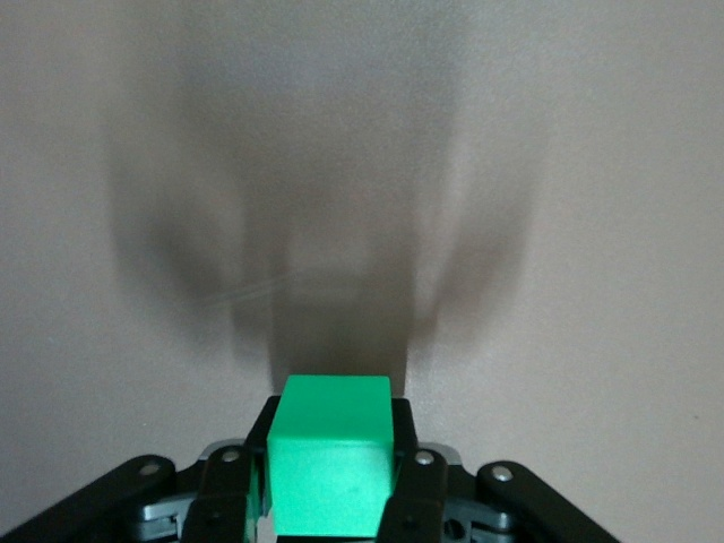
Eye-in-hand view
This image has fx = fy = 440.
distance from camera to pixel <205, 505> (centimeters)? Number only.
9.0
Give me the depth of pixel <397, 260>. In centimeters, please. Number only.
15.8
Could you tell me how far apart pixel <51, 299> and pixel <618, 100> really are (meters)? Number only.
0.213
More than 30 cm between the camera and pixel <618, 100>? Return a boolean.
False
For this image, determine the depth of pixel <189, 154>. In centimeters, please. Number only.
14.9
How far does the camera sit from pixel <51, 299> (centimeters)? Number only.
16.5
